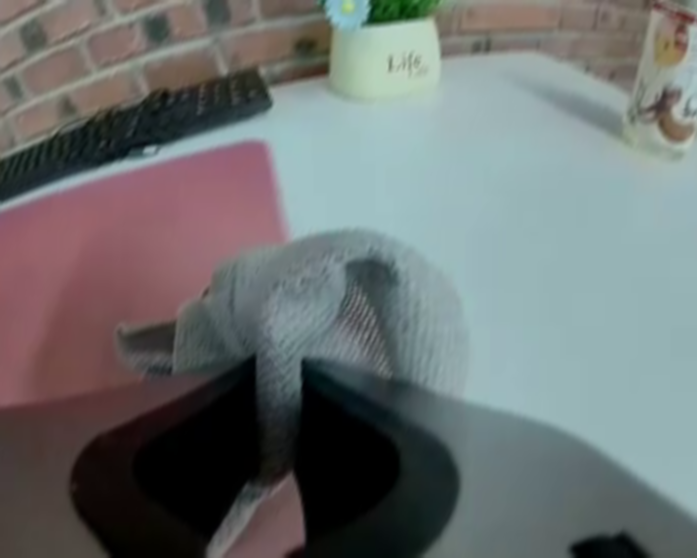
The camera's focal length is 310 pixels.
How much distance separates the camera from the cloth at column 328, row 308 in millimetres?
105 mm

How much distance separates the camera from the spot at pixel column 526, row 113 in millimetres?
261 mm

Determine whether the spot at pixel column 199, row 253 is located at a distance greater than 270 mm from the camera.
no

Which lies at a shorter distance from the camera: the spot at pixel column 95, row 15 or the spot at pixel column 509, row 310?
the spot at pixel column 509, row 310

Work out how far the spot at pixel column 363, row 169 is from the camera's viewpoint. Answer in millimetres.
218 mm

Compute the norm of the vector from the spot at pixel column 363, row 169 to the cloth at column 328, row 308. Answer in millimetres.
145 mm

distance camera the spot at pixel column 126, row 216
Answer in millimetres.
194 mm

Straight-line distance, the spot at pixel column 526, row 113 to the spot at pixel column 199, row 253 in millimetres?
313 mm

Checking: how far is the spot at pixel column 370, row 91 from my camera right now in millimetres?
286 mm

